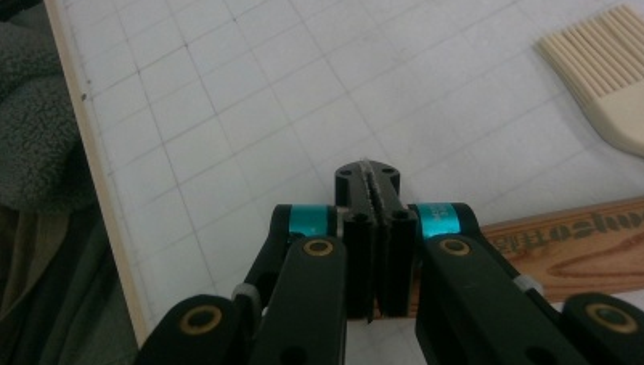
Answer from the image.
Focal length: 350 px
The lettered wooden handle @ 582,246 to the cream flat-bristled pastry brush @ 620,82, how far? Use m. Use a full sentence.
Taking depth into account, the lettered wooden handle @ 582,246 and the cream flat-bristled pastry brush @ 620,82 are 0.060 m apart.
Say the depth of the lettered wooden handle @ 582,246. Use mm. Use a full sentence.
In camera coordinates, the lettered wooden handle @ 582,246 has a depth of 82 mm.
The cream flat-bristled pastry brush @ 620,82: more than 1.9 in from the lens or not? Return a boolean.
true
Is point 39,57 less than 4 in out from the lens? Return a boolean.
false
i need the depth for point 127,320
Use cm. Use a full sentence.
Point 127,320 sits 20.2 cm from the camera.
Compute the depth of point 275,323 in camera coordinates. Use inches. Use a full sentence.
Point 275,323 has a depth from the camera of 2.1 in.
